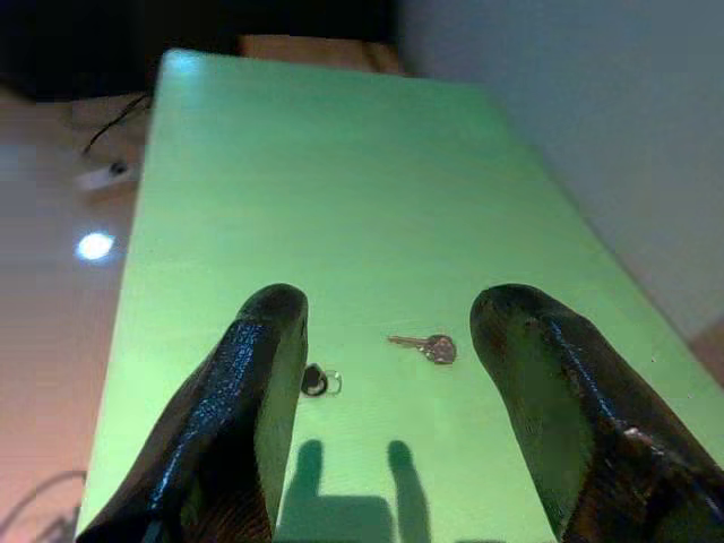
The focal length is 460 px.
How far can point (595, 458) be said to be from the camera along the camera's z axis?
0.063 metres

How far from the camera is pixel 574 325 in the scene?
0.077 m

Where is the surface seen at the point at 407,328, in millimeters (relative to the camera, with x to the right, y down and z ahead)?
(37, 48, 368)

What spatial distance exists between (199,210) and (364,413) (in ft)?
0.786

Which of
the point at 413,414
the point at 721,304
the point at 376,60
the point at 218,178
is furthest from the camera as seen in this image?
the point at 376,60

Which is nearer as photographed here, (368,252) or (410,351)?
(410,351)

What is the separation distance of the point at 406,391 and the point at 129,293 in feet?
0.722

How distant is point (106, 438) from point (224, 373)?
0.260m

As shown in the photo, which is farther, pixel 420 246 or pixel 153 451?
pixel 420 246

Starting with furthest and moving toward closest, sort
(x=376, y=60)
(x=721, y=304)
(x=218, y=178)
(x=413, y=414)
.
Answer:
(x=376, y=60) → (x=218, y=178) → (x=721, y=304) → (x=413, y=414)

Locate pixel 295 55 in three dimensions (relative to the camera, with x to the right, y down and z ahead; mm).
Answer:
(-130, -420, 890)

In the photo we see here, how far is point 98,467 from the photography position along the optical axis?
0.262 meters

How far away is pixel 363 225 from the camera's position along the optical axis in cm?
44.6

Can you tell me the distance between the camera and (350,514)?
0.881ft

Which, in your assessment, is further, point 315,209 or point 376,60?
point 376,60

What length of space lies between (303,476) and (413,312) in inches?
6.19

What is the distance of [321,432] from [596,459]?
0.255m

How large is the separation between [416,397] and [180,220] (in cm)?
25.5

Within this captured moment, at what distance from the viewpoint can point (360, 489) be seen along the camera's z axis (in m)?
0.278

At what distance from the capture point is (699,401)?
1.232ft

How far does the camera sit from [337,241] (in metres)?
0.425

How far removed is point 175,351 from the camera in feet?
1.047

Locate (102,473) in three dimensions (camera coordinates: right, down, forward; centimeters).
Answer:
(-14.8, 11.6, 26.0)
